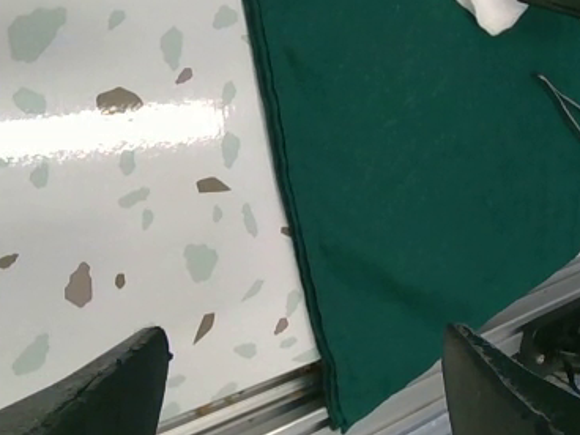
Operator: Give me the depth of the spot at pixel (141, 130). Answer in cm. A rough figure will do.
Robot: 26 centimeters or so.
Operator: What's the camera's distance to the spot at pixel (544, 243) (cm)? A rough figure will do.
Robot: I'd estimate 50 centimeters.
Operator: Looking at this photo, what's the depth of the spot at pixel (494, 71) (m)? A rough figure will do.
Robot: It's about 0.38 meters away.
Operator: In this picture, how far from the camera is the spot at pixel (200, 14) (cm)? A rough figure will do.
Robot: The spot at pixel (200, 14) sits about 26 centimeters away.
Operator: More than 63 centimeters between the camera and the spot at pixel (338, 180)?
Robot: nope
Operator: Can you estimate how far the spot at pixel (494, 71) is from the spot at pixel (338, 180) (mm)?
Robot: It's about 137 millimeters.
